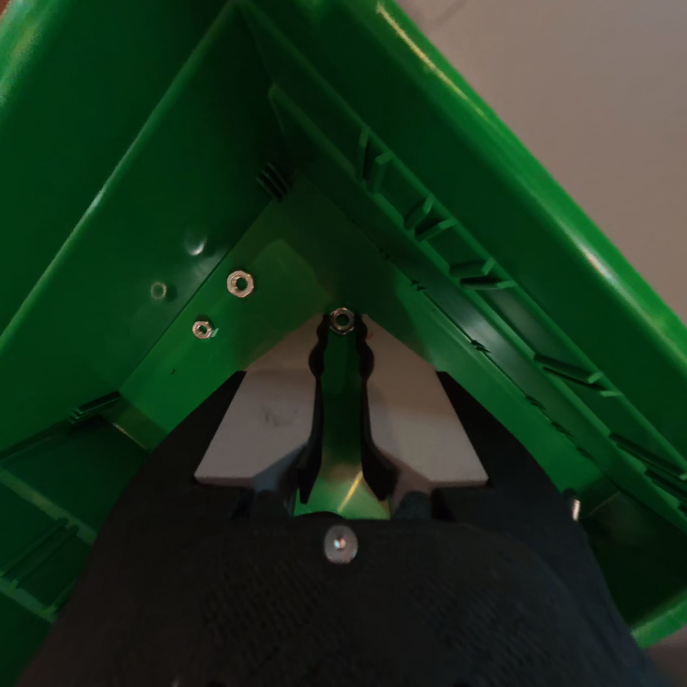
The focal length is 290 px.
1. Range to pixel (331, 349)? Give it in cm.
I'd estimate 16.3 cm.
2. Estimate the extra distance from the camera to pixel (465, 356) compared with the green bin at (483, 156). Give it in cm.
Around 10.9 cm, I think.
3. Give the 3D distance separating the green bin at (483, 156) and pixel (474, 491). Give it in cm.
approx 6.6 cm
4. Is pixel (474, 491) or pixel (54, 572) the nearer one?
Pixel (474, 491) sits closer.
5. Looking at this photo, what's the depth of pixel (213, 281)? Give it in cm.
About 15.5 cm.
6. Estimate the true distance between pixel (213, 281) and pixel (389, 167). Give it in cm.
Somewhere around 11.4 cm.
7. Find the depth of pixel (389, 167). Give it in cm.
It's about 7.7 cm away.
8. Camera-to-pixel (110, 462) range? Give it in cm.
Roughly 16.0 cm.
